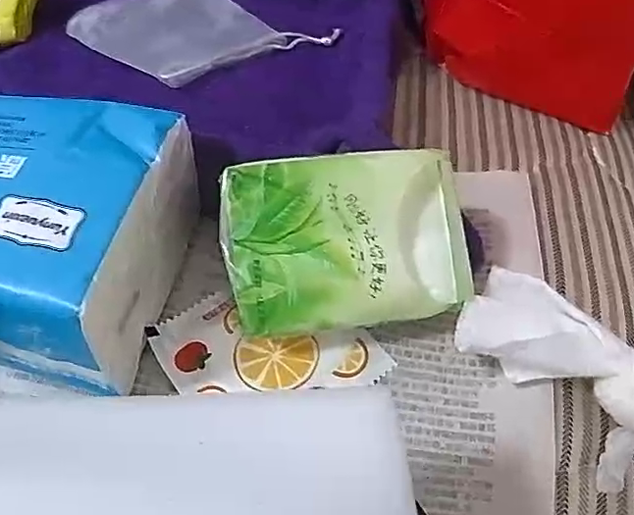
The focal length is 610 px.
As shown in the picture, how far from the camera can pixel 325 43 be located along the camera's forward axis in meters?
0.32

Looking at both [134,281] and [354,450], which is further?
[134,281]

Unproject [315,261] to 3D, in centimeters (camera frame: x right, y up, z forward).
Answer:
(0.0, -0.1, 18.4)

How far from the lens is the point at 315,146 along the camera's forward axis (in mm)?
224

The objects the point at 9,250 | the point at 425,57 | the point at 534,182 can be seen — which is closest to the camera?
the point at 9,250

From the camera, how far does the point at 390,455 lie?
0.10 meters

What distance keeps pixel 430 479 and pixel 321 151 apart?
0.386 feet

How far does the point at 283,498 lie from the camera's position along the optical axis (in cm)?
9.0

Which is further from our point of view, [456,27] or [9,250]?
[456,27]

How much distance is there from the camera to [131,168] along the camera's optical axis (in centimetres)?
17.1

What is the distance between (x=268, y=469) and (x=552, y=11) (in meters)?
0.26

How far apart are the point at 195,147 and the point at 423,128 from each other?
0.413 feet

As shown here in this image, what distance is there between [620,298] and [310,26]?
0.22m

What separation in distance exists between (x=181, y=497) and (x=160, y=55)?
10.28 inches

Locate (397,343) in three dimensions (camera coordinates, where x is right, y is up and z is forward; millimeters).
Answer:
(28, -29, 207)

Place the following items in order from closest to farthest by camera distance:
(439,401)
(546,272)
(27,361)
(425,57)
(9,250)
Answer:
(9,250), (27,361), (439,401), (546,272), (425,57)

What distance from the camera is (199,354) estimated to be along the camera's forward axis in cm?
19.6

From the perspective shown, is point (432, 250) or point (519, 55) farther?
point (519, 55)

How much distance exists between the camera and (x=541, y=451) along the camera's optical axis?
0.604 feet

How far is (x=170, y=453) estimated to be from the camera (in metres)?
0.09

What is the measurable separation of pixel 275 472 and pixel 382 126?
0.522 feet

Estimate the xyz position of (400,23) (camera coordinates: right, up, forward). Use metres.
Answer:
(0.051, 0.128, 0.314)

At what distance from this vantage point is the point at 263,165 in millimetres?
183
